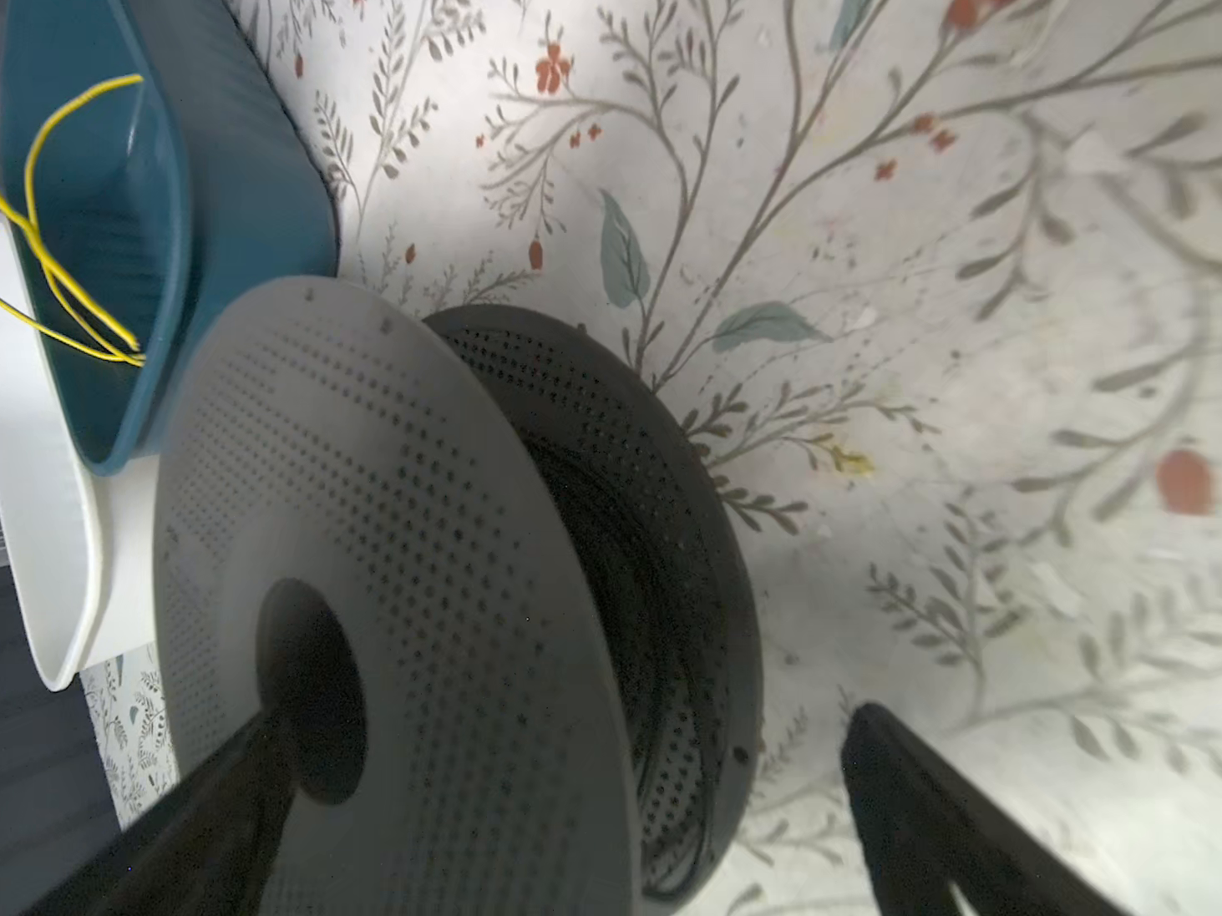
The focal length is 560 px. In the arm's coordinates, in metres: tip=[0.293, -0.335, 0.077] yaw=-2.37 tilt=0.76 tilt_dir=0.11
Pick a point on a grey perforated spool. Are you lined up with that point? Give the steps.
Grey perforated spool: at (614, 456)
Going straight down, the gripper lands at: (563, 742)
Offset right in the picture ~ -0.030 m (as if seen from straight overhead; perspective puts the point's pixel right of the landing spot)
Offset up in the picture ~ 0.038 m
Picture right, in the arm's axes = (cos(yaw), sin(yaw)) = (cos(-2.37), sin(-2.37)) = (-0.717, -0.697)
Picture up, in the arm's axes = (-sin(yaw), cos(yaw)) = (0.697, -0.717)
Move = offset right * picture right + offset up * picture up = -0.030 * (-0.717, -0.697) + 0.038 * (0.697, -0.717) = (0.048, -0.006) m
New position = tip + move = (0.293, -0.335) + (0.048, -0.006) = (0.341, -0.341) m
Length of the move = sqrt(0.048**2 + (-0.006)**2) = 0.048 m
Lined up (within 0.02 m)? 0.048 >= 0.02, so no
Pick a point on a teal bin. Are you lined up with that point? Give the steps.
Teal bin: at (185, 210)
Going straight down, the gripper lands at: (563, 742)
Offset right in the picture ~ -0.147 m
Offset up in the picture ~ 0.110 m
Picture right, in the arm's axes = (cos(yaw), sin(yaw)) = (cos(-2.37), sin(-2.37)) = (-0.717, -0.697)
Picture up, in the arm's axes = (-sin(yaw), cos(yaw)) = (0.697, -0.717)
Move = offset right * picture right + offset up * picture up = -0.147 * (-0.717, -0.697) + 0.110 * (0.697, -0.717) = (0.182, 0.024) m
New position = tip + move = (0.293, -0.335) + (0.182, 0.024) = (0.475, -0.311) m
Length of the move = sqrt(0.182**2 + 0.024**2) = 0.184 m
Lined up (within 0.02 m)? 0.184 >= 0.02, so no
